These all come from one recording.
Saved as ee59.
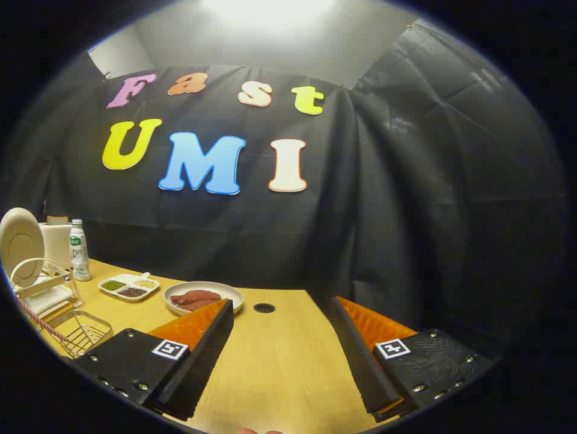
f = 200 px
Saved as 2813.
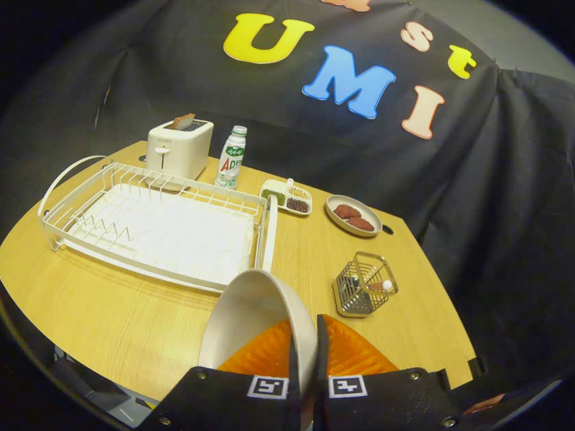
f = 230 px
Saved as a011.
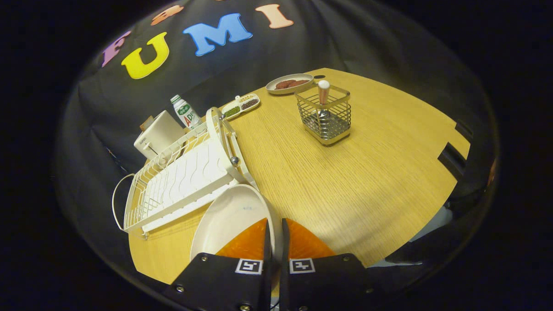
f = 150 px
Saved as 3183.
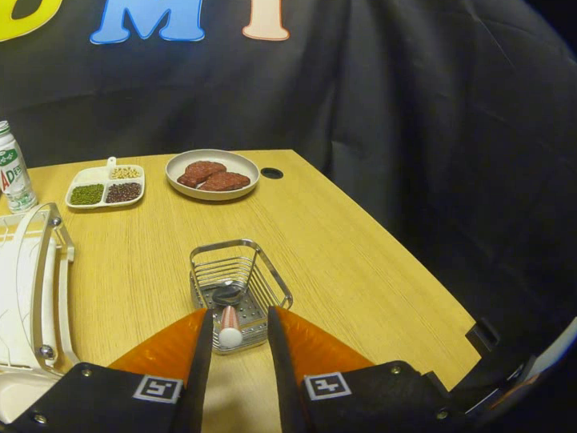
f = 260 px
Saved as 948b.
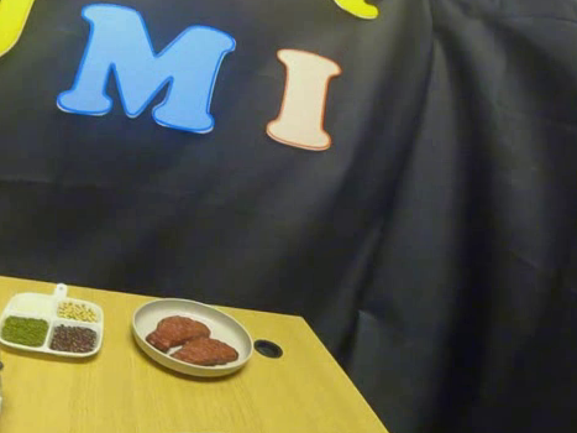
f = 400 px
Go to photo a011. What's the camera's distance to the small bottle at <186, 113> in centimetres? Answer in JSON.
{"result_cm": 40.2}
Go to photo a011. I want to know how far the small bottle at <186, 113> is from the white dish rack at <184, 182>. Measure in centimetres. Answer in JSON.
{"result_cm": 25.5}
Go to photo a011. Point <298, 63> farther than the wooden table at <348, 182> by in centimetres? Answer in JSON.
{"result_cm": 53.3}
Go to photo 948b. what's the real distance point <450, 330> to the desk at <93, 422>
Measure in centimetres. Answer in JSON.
{"result_cm": 86.3}
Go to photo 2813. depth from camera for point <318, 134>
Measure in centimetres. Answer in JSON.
{"result_cm": 83.0}
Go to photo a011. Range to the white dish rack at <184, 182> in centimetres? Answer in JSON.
{"result_cm": 31.6}
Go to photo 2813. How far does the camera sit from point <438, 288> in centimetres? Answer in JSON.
{"result_cm": 47.1}
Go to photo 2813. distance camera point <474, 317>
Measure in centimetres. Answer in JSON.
{"result_cm": 63.6}
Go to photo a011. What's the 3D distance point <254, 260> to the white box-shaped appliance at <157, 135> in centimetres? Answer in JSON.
{"result_cm": 47.0}
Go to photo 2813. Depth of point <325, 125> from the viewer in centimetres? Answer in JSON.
{"result_cm": 81.0}
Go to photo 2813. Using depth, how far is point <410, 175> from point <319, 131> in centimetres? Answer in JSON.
{"result_cm": 48.4}
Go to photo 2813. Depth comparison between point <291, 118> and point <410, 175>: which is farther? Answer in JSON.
{"result": "point <410, 175>"}
